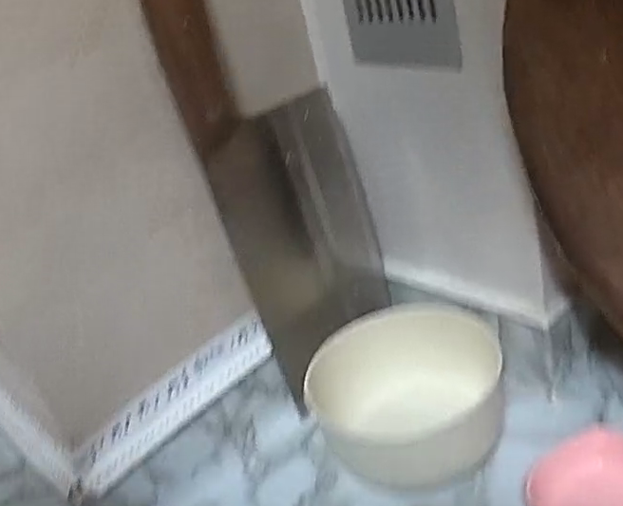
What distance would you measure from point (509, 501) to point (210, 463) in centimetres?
18.6

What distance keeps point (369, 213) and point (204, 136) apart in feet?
0.451

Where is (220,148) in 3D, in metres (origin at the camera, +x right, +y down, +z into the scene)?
(-0.050, -0.058, 0.383)

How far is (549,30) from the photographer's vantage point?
285 mm

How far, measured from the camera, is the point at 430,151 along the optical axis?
40.6cm

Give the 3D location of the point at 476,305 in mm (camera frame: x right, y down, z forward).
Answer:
(100, 31, 424)

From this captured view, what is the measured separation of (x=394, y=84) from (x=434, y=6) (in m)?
0.060

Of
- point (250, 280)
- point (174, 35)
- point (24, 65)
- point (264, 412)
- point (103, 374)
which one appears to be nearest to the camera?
point (24, 65)

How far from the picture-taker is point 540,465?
34.0 centimetres

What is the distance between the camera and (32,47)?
1.051 ft

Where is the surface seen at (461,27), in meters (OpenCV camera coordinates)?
(0.071, -0.118, 0.345)

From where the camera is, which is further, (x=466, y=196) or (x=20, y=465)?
(x=20, y=465)

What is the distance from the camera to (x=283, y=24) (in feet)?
1.360

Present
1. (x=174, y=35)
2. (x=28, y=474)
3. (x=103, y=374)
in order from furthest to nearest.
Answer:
(x=28, y=474)
(x=103, y=374)
(x=174, y=35)

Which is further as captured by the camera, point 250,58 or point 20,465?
point 20,465

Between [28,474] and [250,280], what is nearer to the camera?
[250,280]

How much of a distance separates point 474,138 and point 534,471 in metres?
0.181

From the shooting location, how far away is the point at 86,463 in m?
0.379

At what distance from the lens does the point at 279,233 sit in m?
0.419

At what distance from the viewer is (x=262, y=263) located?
41.7cm

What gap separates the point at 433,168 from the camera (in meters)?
0.411

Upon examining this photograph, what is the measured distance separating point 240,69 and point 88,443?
227mm

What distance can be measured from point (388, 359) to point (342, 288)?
0.055 m
